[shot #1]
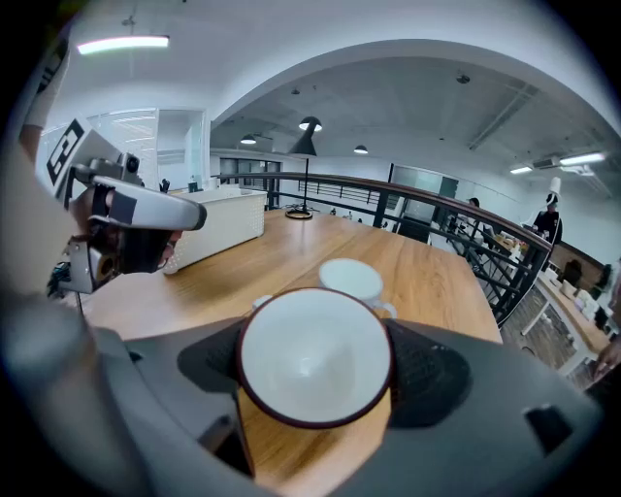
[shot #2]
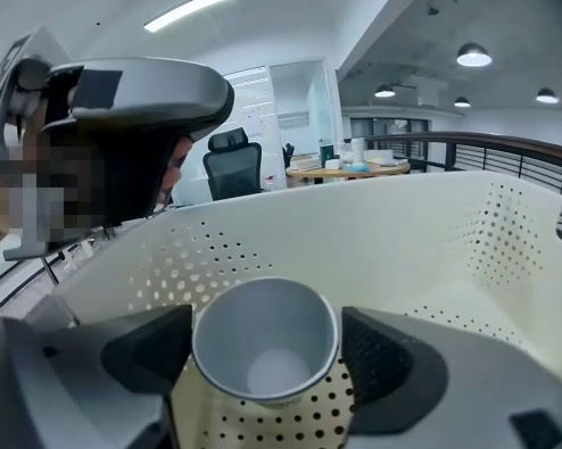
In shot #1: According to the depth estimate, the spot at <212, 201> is 281 millimetres from the camera.
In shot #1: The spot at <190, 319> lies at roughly 173 millimetres from the camera.
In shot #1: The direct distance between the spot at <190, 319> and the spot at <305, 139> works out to 767 millimetres.
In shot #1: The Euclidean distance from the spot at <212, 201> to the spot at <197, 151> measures 3492 millimetres.
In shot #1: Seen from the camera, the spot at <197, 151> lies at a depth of 2180 millimetres.
